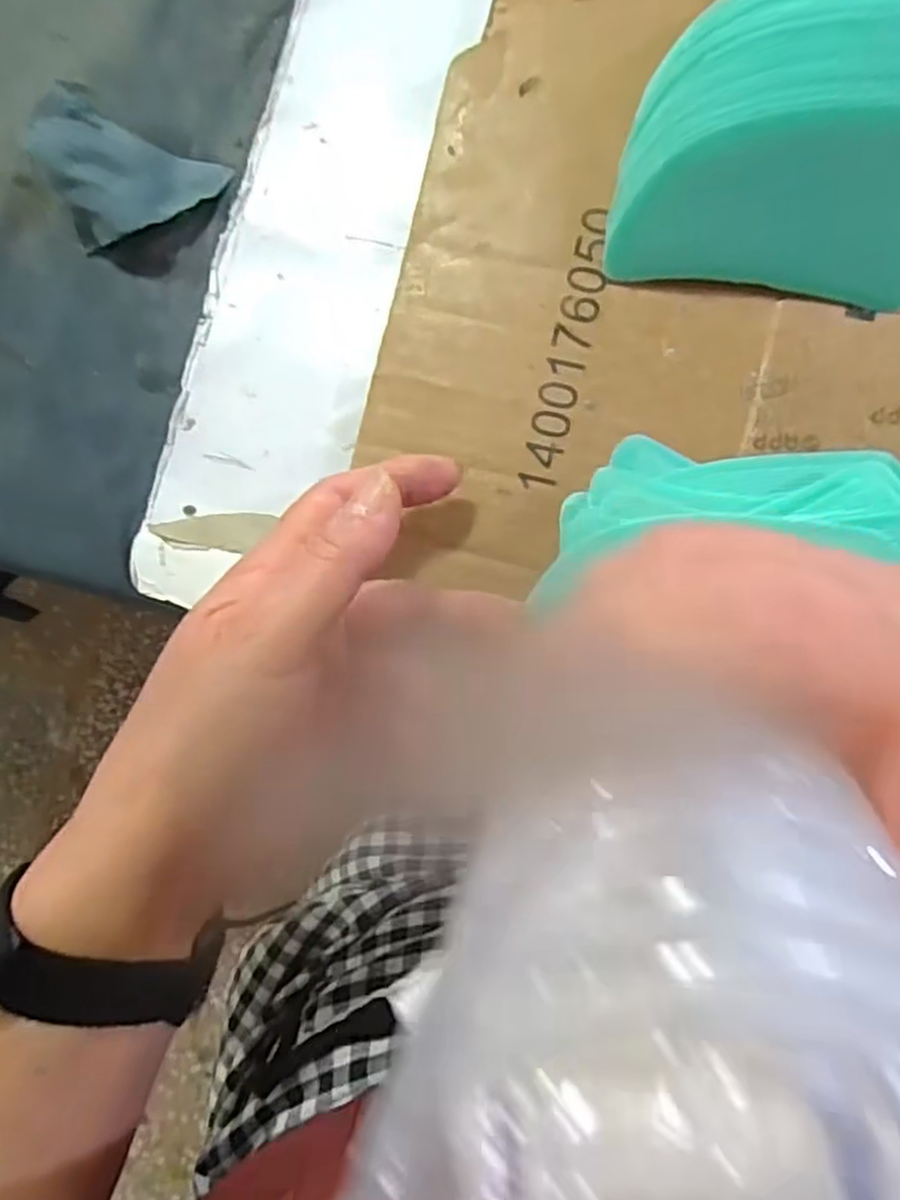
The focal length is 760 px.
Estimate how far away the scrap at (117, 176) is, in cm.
29.6
